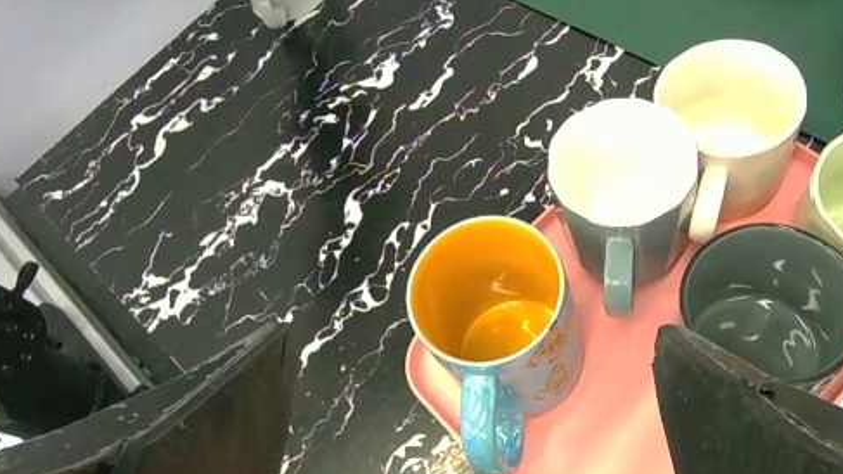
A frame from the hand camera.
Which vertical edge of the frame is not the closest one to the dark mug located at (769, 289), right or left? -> left
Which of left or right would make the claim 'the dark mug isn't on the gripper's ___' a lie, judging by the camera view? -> right
